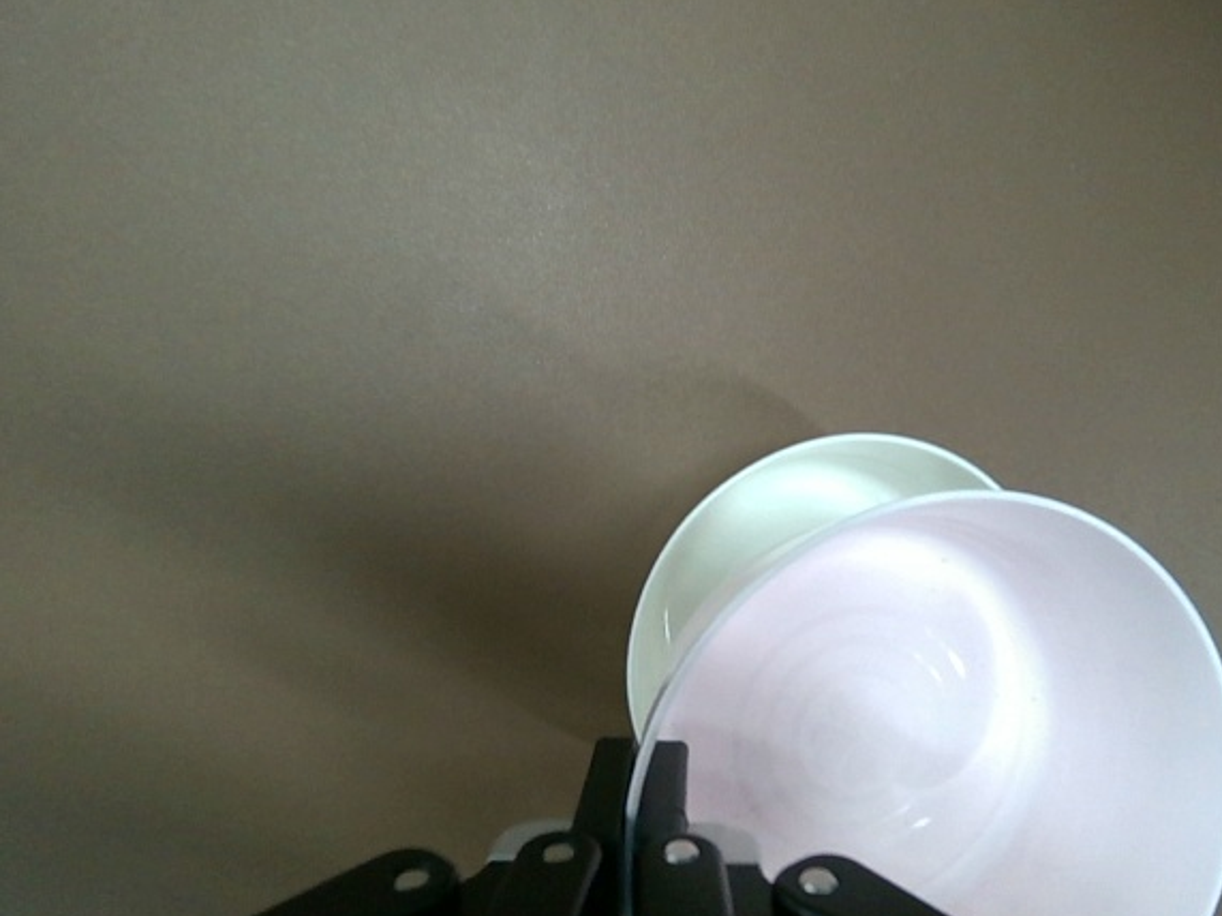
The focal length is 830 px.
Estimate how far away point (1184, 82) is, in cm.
26.3
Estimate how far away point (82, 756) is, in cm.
22.7
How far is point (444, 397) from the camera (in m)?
0.233
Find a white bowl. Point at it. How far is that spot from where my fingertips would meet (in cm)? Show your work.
Where the fingertips would meet: at (639, 789), depth: about 16.4 cm
White bowl: at (820, 482), depth: about 25.3 cm
Ahead = object depth - fingertip depth = 25.3 - 16.4 = 8.9 cm
Right of the fingertips: about 5.0 cm
Down from the fingertips: about -6.0 cm
Straight-line distance = sqrt(ahead^2 + right^2 + down^2) = sqrt(8.9^2 + 5.0^2 + (-6.0)^2) = 11.8 cm
